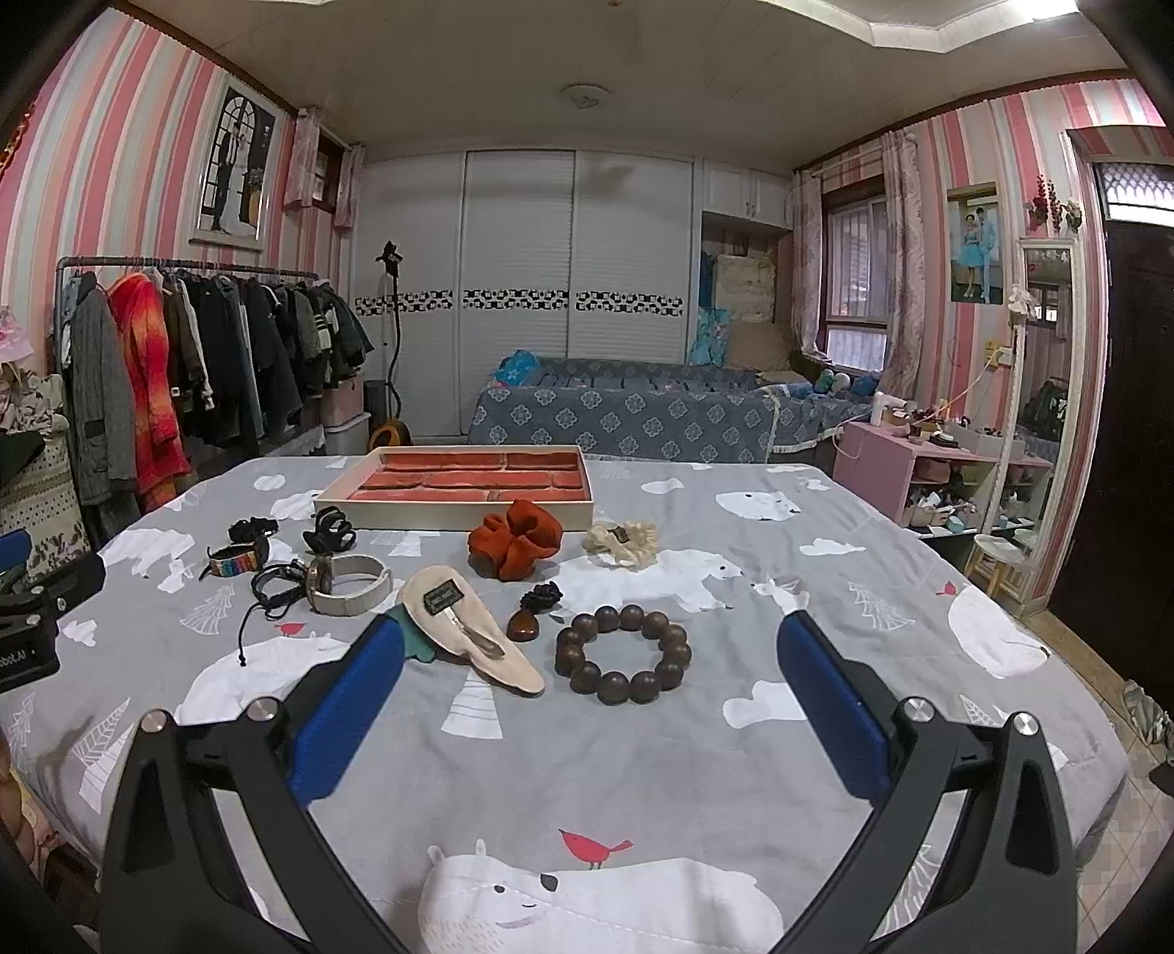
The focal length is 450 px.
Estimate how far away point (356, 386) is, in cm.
299.0
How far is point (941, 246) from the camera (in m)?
1.745
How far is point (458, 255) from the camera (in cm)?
333.7
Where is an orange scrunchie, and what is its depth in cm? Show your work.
Position in the image: (519, 538)
Opposite edges: (490, 565), (545, 510)
Apparent size = √((545 − 490)² + (565 − 510)²) = 78 px
True size ≈ 6.9 cm
Depth = focal length × true size ÷ apparent size = 450 × 6.9 ÷ 78 = 39.8 cm
